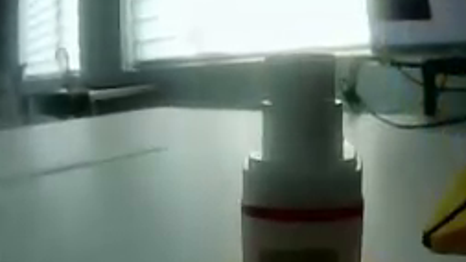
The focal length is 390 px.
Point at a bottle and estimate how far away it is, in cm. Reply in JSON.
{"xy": [302, 181], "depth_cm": 8.4}
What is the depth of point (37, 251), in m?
0.221
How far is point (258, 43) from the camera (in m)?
1.660
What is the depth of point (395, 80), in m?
1.225
